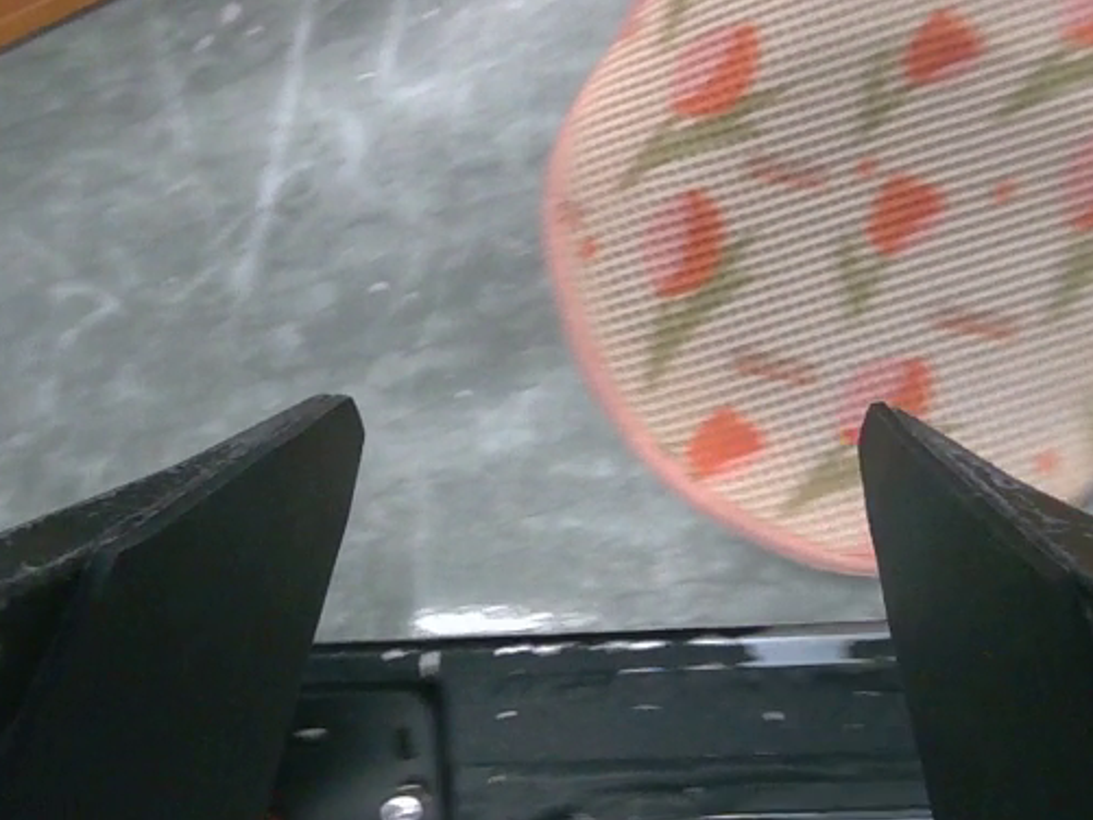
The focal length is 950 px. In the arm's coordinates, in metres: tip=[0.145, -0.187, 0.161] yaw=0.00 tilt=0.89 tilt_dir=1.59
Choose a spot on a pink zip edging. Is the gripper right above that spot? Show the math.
Pink zip edging: pixel (596, 365)
Spot straight below the gripper: (631, 375)
Offset right in the image ≈ -0.009 m
Offset up in the image ≈ 0.002 m
Image right, in the arm's axes = (cos(yaw), sin(yaw)) = (cos(0.00), sin(0.00)) = (1.000, 0.000)
Image up, in the arm's axes = (-sin(yaw), cos(yaw)) = (0.000, 1.000)
Move = offset right × image right + offset up × image up = -0.009 × (1.000, 0.000) + 0.002 × (0.000, 1.000) = (-0.009, 0.002) m
Goal = tip + move = (0.145, -0.187) + (-0.009, 0.002) = (0.136, -0.185) m
Distance to move = √((-0.009)² + 0.002²) = 0.009 m
Lined up (within 0.02 m)? 0.009 < 0.02, so yes
